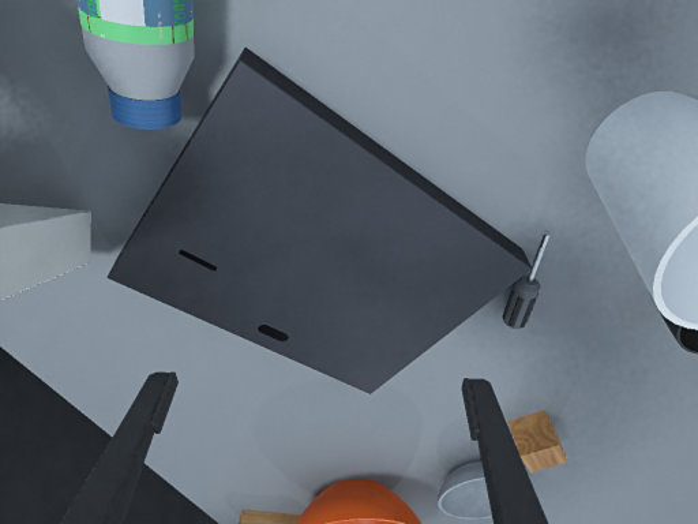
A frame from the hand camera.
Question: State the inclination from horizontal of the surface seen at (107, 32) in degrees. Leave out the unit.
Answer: 16

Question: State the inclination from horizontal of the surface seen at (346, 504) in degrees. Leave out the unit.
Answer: 65

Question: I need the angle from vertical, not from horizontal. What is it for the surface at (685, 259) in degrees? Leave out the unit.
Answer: 8

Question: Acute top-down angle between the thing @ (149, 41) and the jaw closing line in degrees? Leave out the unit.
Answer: 80

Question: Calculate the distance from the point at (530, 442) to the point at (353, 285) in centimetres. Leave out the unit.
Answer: 24.1

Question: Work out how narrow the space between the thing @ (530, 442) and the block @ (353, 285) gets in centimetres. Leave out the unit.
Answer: 15.0

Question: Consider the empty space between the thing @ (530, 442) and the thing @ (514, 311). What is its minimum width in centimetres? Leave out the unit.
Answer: 13.3

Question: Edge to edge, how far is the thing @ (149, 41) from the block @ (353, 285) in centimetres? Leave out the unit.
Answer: 0.8

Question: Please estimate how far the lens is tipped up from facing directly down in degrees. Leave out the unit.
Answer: 40

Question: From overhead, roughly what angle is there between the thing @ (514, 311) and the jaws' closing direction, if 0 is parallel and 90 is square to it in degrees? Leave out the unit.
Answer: 88

